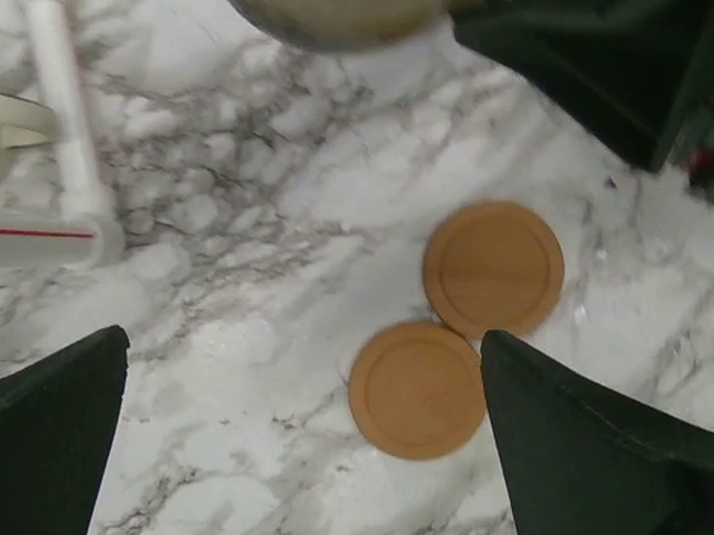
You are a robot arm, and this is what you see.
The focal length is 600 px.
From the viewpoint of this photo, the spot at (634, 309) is 39cm away.
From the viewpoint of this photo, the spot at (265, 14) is 17cm away.
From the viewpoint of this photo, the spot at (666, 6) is 13cm away.
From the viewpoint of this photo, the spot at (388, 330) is 39cm away.
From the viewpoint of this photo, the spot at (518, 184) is 39cm away.
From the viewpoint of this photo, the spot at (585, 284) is 39cm away.
